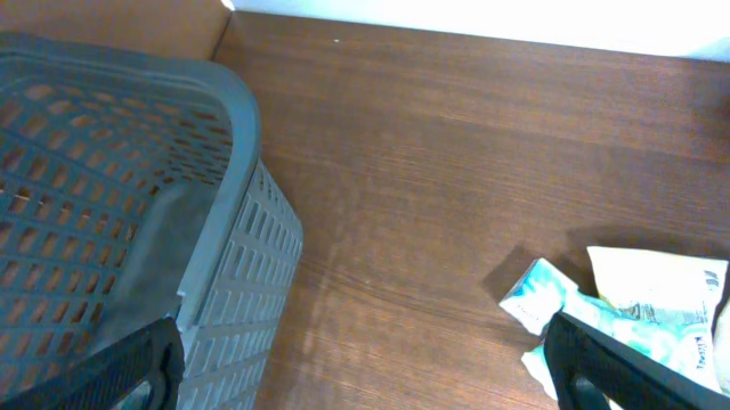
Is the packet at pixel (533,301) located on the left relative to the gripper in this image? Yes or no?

no

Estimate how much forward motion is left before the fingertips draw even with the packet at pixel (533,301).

25.4 cm

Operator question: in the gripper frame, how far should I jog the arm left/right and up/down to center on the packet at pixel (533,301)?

right 18.7 cm; down 20.6 cm

